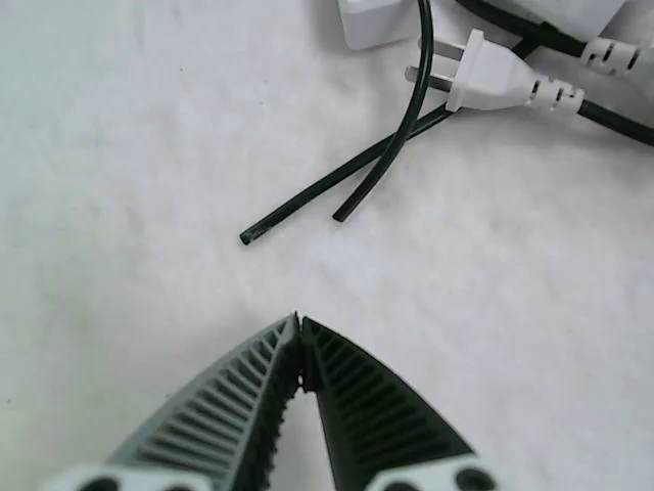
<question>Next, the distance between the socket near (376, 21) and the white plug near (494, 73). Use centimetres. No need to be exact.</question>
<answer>~4 cm</answer>
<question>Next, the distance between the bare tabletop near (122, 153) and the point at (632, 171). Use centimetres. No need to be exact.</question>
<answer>~15 cm</answer>
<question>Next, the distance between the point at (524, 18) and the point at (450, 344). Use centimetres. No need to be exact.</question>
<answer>~10 cm</answer>
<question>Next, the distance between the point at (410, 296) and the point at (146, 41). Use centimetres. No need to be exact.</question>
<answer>~12 cm</answer>
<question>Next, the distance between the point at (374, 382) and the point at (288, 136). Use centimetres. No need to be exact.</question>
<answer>~8 cm</answer>
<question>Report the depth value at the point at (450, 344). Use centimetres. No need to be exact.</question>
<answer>~13 cm</answer>
